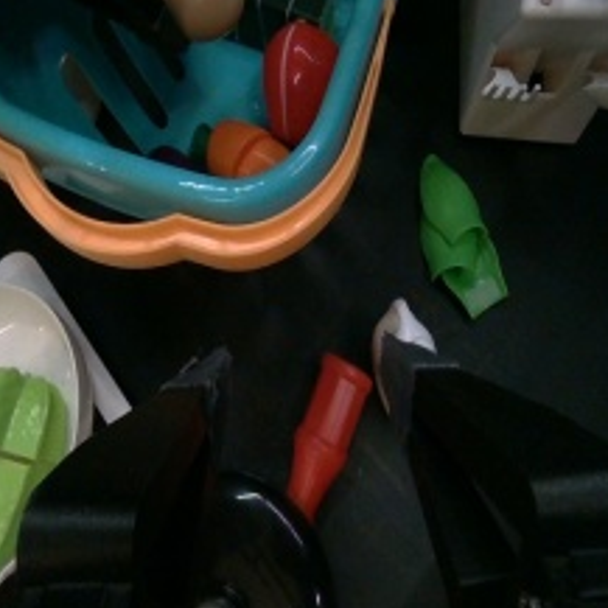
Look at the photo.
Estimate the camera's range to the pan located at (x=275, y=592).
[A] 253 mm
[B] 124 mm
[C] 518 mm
A
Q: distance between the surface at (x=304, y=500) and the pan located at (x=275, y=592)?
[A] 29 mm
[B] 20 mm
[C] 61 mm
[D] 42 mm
D
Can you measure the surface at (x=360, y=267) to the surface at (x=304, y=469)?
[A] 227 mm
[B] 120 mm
B
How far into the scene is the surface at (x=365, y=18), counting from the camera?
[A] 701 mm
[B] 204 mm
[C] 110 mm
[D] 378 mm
B
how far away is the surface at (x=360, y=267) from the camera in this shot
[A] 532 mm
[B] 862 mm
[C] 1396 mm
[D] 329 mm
D
